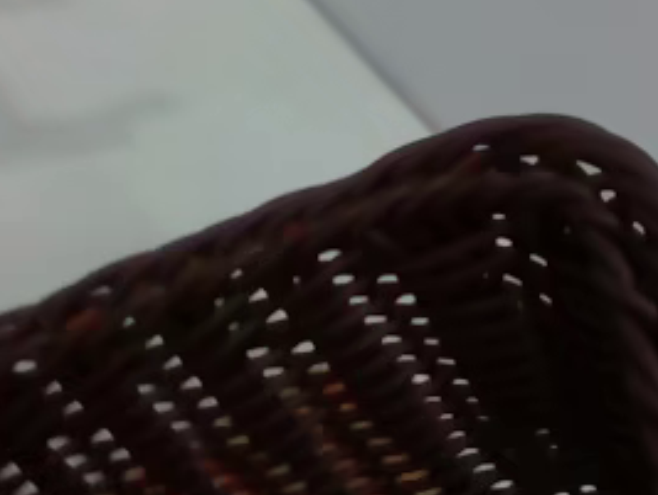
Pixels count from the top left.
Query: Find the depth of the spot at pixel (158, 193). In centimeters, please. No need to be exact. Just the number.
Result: 56
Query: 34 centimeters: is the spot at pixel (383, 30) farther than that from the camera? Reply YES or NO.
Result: YES
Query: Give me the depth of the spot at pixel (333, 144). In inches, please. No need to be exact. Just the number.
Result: 24
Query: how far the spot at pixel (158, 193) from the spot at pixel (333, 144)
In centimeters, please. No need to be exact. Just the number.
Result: 8
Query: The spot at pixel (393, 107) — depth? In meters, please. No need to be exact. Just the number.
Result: 0.64
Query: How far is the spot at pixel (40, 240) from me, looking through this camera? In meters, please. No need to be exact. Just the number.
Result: 0.52
